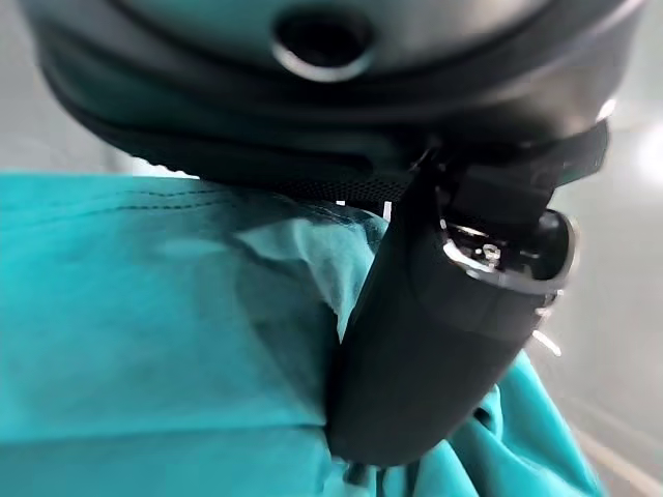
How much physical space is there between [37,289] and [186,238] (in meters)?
0.039

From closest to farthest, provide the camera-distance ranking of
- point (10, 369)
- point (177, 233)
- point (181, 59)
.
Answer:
point (181, 59) → point (10, 369) → point (177, 233)

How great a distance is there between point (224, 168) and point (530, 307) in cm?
8.4

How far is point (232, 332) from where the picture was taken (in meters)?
0.089

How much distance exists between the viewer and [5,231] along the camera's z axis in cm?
9.0

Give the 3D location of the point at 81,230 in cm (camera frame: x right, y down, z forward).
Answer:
(-8.3, -0.9, 9.8)

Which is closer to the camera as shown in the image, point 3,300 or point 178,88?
point 178,88

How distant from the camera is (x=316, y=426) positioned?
0.086 meters

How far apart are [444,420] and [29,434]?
94 mm

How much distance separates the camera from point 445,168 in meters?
0.064

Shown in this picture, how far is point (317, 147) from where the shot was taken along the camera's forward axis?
0.067 meters

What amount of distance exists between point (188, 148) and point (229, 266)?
0.038 meters

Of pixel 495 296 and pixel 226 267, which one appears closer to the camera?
pixel 495 296

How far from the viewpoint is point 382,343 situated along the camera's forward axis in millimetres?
75

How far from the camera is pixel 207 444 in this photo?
75 millimetres

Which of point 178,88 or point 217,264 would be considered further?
point 217,264

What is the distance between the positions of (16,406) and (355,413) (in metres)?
0.077

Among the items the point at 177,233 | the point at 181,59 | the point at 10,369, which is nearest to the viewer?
the point at 181,59

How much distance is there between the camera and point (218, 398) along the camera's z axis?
7.8cm

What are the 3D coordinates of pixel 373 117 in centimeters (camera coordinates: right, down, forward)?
(0.5, -2.5, 5.4)

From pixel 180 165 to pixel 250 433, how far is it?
0.243 ft

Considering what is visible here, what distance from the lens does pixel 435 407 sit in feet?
0.252

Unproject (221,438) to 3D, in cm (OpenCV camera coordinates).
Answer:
(-3.0, 4.3, 7.6)
